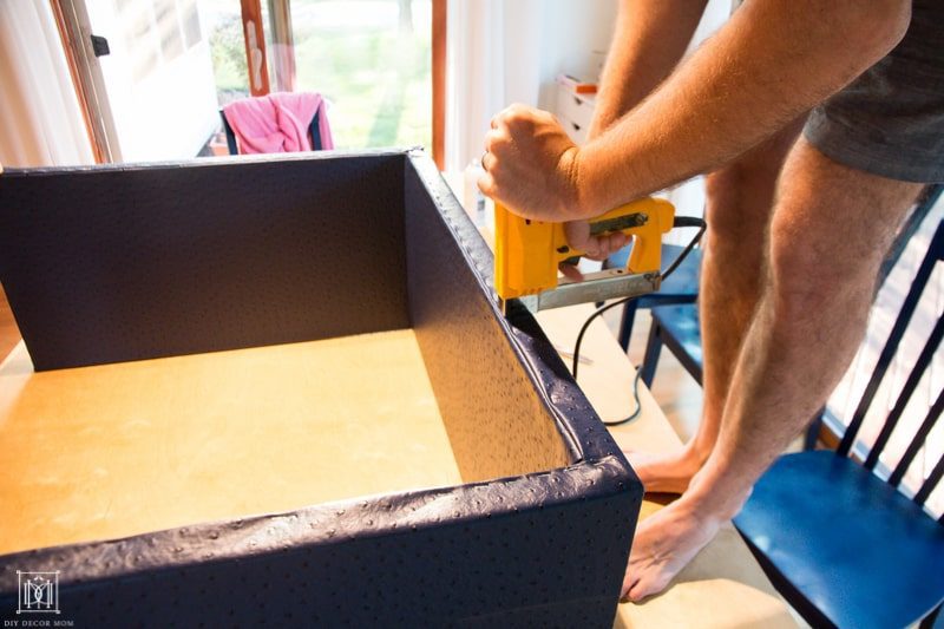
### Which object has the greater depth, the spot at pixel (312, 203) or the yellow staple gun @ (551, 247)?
The spot at pixel (312, 203).

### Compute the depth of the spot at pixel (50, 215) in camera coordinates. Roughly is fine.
About 4 ft.

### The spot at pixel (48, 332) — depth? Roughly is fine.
About 4 ft.

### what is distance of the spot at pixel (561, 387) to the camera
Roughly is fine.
About 3 ft.

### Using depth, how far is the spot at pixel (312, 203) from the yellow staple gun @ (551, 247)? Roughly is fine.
About 2 ft.

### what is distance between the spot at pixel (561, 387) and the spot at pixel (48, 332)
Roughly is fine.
About 3 ft.

